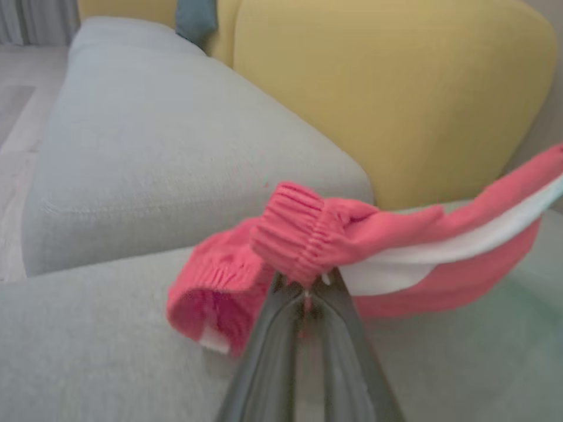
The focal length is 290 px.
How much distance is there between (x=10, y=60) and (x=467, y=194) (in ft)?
9.360

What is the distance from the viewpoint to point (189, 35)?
1.528m

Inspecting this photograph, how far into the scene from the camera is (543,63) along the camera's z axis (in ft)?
1.576

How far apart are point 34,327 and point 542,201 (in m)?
0.343

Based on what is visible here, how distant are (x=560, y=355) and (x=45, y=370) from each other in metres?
0.370

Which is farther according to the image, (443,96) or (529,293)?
(443,96)

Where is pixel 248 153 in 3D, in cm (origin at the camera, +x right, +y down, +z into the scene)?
(-5.5, -9.7, 49.6)

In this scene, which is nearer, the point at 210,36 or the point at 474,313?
the point at 474,313

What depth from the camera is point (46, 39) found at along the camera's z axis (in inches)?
101.47

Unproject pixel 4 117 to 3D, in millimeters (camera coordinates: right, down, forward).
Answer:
(-1194, -404, 1289)

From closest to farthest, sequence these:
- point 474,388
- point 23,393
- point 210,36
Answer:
point 23,393, point 474,388, point 210,36

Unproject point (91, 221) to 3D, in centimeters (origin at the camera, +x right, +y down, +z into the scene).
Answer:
(-22.7, 1.3, 35.8)

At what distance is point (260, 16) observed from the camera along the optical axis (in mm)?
1048

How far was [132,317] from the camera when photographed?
20.1 centimetres

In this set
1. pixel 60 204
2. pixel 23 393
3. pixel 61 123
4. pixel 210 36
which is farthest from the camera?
pixel 210 36

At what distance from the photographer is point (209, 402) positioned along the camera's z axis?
0.158 meters

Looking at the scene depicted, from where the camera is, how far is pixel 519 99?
49.9 cm

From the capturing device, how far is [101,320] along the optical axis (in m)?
0.196

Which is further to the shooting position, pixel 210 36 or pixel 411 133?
pixel 210 36

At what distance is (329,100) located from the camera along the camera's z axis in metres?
0.727

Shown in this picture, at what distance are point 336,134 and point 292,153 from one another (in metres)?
0.235

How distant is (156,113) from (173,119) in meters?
0.042

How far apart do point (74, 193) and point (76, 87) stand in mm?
456
